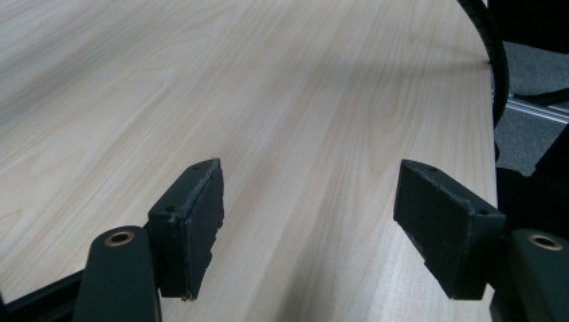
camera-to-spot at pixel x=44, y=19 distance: 256 millimetres
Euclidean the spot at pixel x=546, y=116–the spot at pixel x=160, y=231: 1412 millimetres
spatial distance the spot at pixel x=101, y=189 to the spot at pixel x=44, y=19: 203 millimetres
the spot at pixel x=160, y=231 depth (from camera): 69 millimetres
